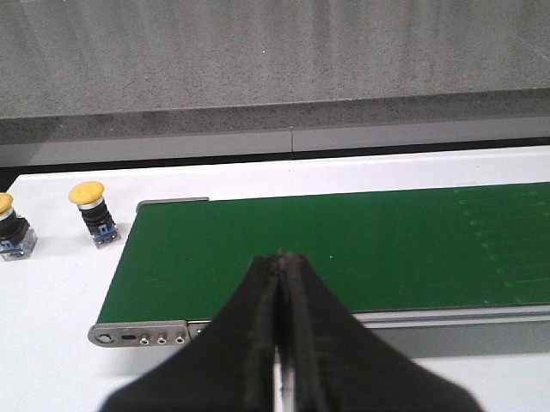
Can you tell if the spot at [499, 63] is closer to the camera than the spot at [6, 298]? No.
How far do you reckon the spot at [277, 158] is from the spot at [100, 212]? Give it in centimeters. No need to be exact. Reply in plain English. Looks like 26 cm.
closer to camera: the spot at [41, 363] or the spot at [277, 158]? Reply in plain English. The spot at [41, 363], I think.
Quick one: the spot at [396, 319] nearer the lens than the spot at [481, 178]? Yes.
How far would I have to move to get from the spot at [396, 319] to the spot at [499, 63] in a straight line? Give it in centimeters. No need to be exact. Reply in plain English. approx 46 cm
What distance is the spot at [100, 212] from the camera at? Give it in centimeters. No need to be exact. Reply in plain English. It's 49 cm away.
